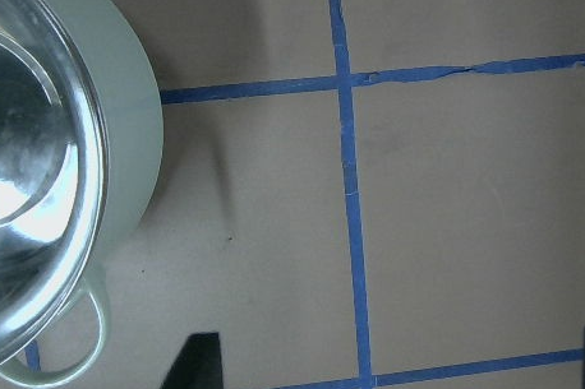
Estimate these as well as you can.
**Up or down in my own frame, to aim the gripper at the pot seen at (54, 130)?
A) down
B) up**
B

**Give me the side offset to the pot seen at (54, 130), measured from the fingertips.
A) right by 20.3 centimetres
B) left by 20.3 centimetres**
B

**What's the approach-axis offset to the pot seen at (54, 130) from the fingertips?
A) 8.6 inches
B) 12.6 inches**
A

